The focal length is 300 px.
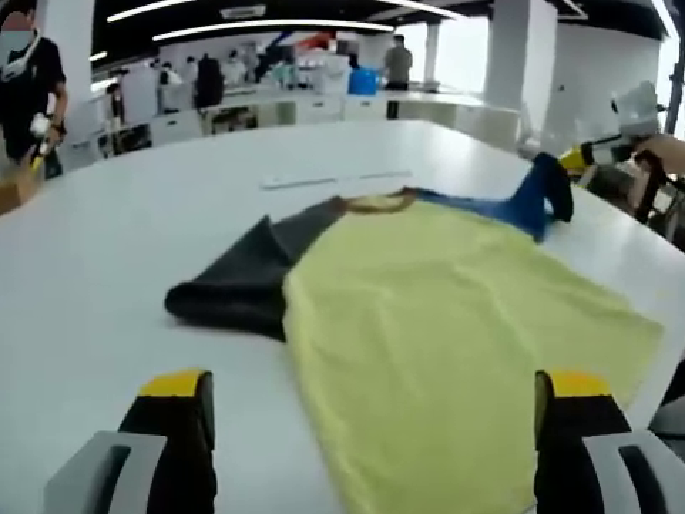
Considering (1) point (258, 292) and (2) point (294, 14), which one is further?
(2) point (294, 14)

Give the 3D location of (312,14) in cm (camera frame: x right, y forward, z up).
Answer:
(-77.8, 485.4, 506.2)

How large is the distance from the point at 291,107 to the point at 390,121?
151.2cm

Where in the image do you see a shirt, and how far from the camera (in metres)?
[445,325], 0.241 metres

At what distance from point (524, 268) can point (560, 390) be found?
26.9 cm

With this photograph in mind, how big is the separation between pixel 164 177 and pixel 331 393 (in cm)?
61.7

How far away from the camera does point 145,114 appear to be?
1.746 meters

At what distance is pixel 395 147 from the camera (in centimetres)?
73.5

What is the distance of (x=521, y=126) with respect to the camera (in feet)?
9.277

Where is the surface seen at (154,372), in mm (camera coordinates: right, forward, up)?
(-157, 201, -94)

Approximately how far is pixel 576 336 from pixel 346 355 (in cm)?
21.4

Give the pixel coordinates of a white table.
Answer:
[47, 284]

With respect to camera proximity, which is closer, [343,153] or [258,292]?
[258,292]

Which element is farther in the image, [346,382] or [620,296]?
[620,296]

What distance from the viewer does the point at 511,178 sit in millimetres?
578

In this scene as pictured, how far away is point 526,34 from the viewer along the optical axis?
8.386ft

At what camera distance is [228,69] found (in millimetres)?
4930

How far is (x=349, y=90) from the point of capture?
2.361 m

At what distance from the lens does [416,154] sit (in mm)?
685
